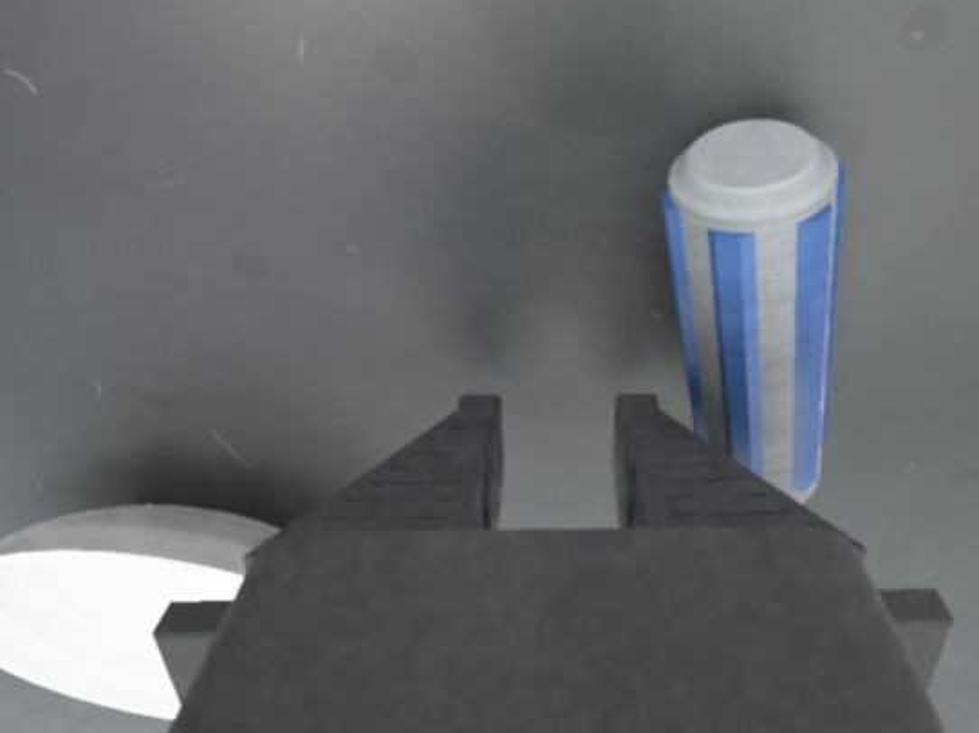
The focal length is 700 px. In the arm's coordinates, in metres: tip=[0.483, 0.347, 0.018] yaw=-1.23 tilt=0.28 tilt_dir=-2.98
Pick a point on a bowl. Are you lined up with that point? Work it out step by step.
Bowl: pixel (112, 602)
Going straight down, the gripper lands at: (560, 389)
Error right in the picture: about -0.137 m
Error up in the picture: about -0.099 m
Picture right, in the arm's axes = (cos(yaw), sin(yaw)) = (cos(-1.23), sin(-1.23)) = (0.334, -0.942)
Picture up, in the arm's axes = (-sin(yaw), cos(yaw)) = (0.942, 0.334)
Move = error right * picture right + error up * picture up = -0.137 * (0.334, -0.942) + (-0.099) * (0.942, 0.334) = (-0.139, 0.096) m
New position = tip + move = (0.483, 0.347) + (-0.139, 0.096) = (0.344, 0.443) m
Length of the move = sqrt((-0.139)^2 + 0.096^2) = 0.169 m
Lined up (within 0.02 m)? 0.169 >= 0.02, so no
